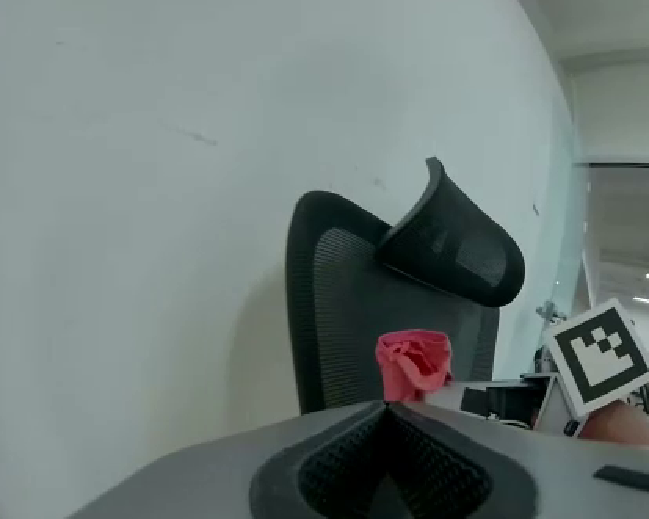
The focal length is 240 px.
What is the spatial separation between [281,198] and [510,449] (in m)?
0.36

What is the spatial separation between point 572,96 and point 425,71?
2166 millimetres

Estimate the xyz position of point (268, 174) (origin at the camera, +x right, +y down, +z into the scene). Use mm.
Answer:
(-81, -119, 336)

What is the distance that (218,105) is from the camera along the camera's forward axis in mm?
299

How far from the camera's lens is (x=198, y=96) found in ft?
0.94

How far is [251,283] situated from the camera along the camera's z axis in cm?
33.3

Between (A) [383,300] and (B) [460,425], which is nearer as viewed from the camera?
(B) [460,425]

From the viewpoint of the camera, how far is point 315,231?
0.891 feet

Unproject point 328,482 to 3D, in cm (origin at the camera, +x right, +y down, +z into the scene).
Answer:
(-0.3, 7.6, 6.2)

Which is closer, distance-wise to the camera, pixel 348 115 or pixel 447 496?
pixel 447 496

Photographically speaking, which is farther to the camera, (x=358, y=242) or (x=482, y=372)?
(x=482, y=372)

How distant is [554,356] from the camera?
0.10 meters

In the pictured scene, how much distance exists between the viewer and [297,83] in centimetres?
33.8

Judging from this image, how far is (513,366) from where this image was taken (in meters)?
0.78

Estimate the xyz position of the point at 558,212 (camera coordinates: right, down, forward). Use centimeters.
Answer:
(123.6, -30.2, 88.5)

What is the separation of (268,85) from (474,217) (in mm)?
394

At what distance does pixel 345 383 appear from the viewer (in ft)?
0.87

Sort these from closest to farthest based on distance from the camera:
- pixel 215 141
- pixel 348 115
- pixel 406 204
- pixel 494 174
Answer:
pixel 215 141 → pixel 348 115 → pixel 406 204 → pixel 494 174

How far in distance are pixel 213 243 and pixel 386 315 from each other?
24.9 cm

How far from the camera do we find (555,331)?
0.362ft

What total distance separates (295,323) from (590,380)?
0.816ft

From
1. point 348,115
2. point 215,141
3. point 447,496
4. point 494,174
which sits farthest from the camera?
point 494,174

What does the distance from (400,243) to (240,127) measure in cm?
26.7
